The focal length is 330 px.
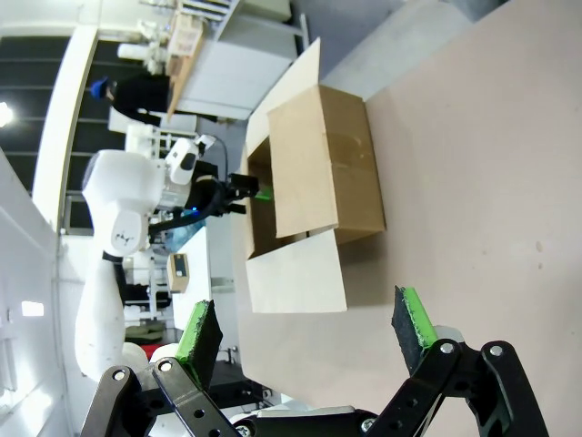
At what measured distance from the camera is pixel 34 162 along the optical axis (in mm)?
4102

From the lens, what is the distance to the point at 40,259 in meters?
3.399

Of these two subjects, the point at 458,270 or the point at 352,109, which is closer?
the point at 458,270

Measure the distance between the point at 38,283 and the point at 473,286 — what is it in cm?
448.4

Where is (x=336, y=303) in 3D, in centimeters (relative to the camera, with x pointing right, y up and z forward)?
(6.5, -11.4, 47.1)

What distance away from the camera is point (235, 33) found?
7.531ft

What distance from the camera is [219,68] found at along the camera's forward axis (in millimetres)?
2518

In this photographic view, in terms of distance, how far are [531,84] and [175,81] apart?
285.1 centimetres

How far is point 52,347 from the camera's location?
3446 mm

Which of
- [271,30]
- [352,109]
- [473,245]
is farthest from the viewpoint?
[271,30]

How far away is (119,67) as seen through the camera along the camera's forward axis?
4.872 m

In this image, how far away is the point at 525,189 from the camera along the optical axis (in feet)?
1.037

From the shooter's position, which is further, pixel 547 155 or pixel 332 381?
pixel 332 381

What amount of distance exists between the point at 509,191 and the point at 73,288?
18.070 feet

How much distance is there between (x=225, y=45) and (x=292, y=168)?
2209mm

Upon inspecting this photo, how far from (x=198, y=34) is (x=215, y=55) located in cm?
30.6

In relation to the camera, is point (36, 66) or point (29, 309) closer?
point (29, 309)

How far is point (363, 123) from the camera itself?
550mm

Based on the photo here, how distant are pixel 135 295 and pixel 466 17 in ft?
17.086

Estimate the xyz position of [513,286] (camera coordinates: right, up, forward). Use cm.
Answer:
(26.2, -7.2, 32.6)

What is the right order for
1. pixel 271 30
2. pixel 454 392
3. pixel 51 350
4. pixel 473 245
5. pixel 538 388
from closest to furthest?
pixel 454 392, pixel 538 388, pixel 473 245, pixel 271 30, pixel 51 350

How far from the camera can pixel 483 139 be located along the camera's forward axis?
0.366 m

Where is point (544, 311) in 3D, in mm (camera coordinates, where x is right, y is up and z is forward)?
(285, -97, 286)
